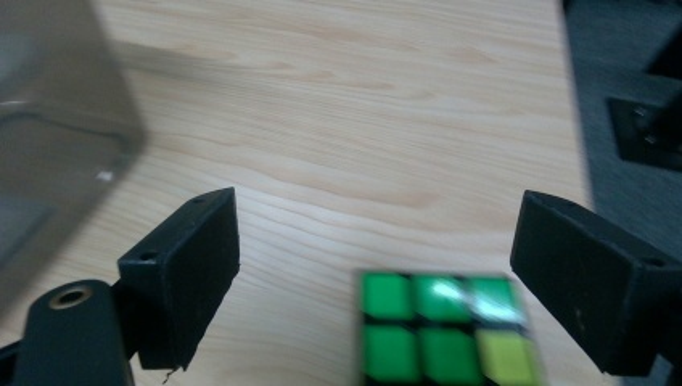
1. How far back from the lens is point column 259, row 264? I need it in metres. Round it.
Close to 0.18 m.
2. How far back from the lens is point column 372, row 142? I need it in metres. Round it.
Close to 0.24 m.
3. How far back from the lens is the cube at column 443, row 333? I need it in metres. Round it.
Close to 0.11 m.
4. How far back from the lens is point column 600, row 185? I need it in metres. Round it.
Close to 1.04 m.
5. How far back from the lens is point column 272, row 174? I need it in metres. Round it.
Close to 0.22 m.
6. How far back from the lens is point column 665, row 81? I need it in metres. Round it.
Close to 1.34 m.
